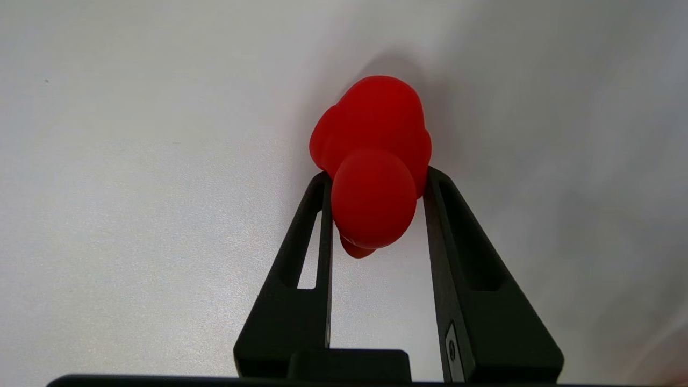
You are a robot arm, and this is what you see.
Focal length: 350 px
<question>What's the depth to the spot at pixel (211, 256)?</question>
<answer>Seen from the camera, the spot at pixel (211, 256) lies at a depth of 16.3cm.</answer>
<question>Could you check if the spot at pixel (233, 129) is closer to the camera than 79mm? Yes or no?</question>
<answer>no</answer>
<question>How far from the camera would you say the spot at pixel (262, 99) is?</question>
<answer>The distance from the camera to the spot at pixel (262, 99) is 15.5cm.</answer>
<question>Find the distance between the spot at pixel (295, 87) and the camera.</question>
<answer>The spot at pixel (295, 87) appears at a camera distance of 15.5cm.</answer>
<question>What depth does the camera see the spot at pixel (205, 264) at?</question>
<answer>Along the camera's viewing axis, the spot at pixel (205, 264) is 16.3cm out.</answer>
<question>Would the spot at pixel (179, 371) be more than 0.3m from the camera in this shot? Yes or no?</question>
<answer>no</answer>
